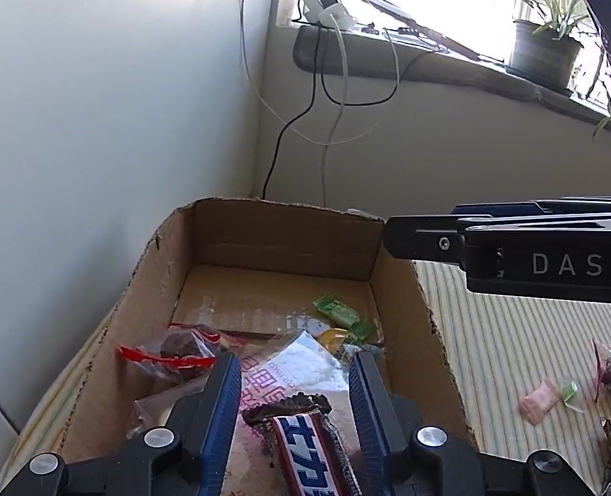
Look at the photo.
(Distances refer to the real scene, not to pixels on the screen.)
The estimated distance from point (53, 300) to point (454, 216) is 9 inches.
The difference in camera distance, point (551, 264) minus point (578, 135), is -19 inches.
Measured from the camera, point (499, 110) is 23 inches away.
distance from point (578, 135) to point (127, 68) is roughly 28 inches
